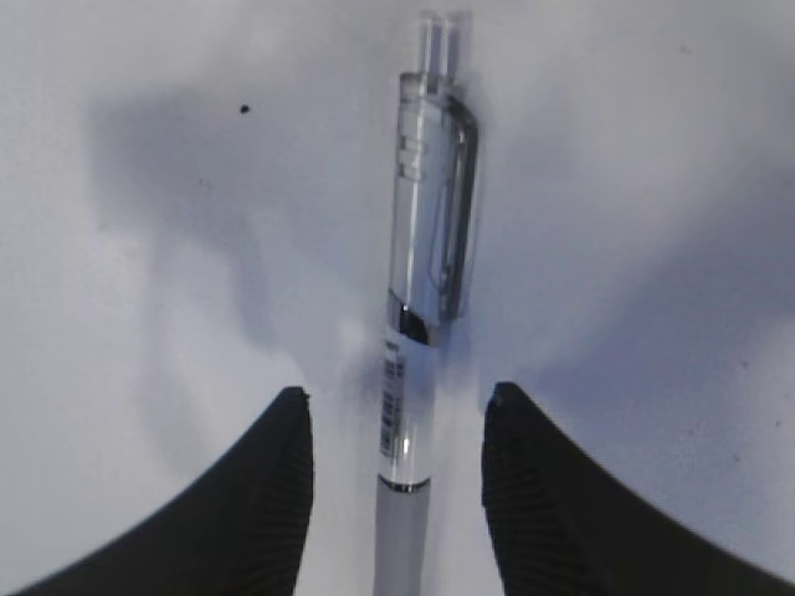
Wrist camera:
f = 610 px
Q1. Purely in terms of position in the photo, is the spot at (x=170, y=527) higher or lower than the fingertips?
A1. lower

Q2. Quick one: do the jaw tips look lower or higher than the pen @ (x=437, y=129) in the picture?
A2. lower

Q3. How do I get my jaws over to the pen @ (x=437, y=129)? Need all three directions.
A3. 0.9 centimetres to the right / 5.0 centimetres up / 1.6 centimetres forward

